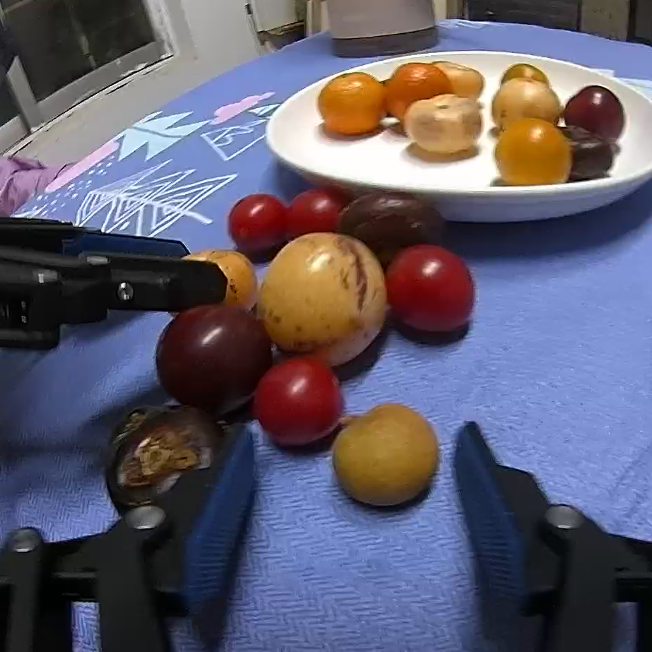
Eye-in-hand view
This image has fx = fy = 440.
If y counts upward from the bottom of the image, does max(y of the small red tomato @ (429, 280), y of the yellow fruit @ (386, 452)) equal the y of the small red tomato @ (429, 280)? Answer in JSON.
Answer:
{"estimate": "yes"}
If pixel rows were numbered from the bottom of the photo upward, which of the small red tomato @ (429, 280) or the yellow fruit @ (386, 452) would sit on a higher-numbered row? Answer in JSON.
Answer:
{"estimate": "the small red tomato"}
